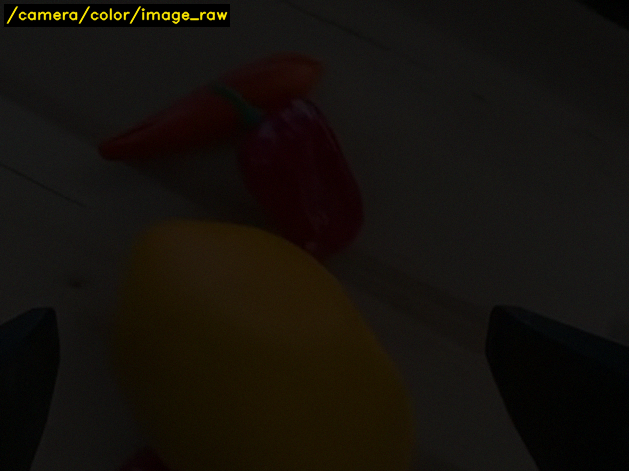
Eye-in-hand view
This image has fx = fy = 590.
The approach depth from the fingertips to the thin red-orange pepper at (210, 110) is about 48 mm.
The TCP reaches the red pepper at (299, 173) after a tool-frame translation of 6 mm to the right, 21 mm up and 36 mm forward.
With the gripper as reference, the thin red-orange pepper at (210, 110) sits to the left.
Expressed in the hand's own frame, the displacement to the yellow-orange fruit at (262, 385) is 5 mm to the left, 6 mm down and 8 mm back.
